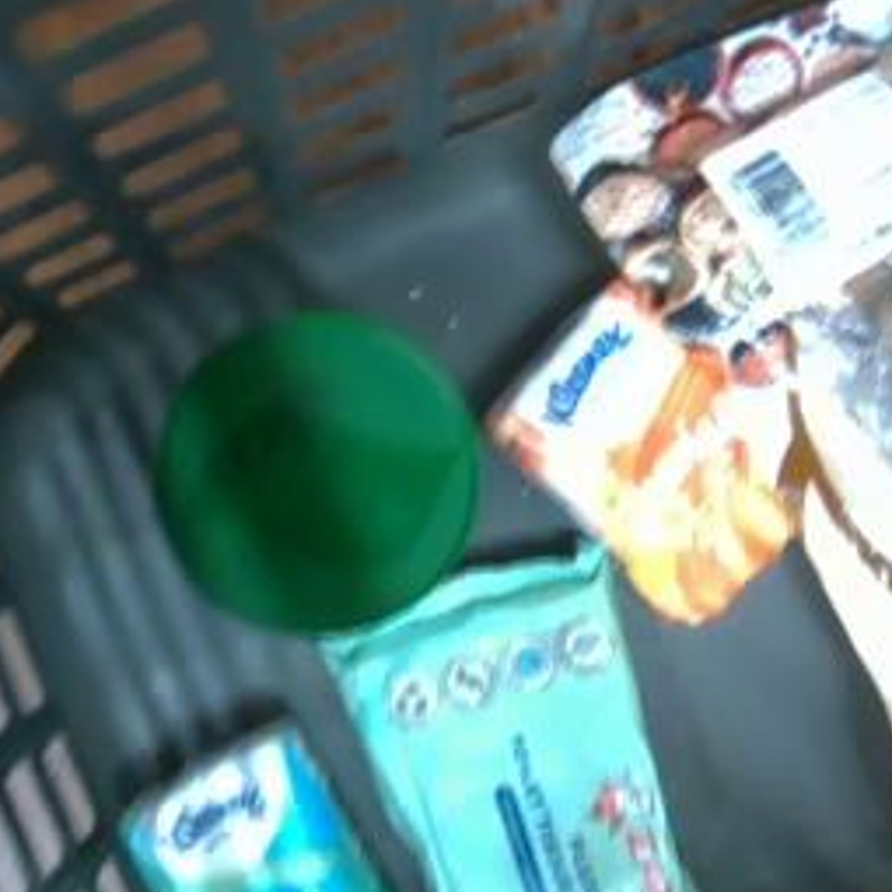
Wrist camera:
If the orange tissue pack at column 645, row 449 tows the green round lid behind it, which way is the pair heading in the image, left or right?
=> right
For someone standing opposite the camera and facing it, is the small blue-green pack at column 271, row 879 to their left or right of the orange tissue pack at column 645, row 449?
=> right
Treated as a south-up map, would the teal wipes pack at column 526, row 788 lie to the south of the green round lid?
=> no
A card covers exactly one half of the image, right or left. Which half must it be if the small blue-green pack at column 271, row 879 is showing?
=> right
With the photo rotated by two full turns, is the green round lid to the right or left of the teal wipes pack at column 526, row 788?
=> left
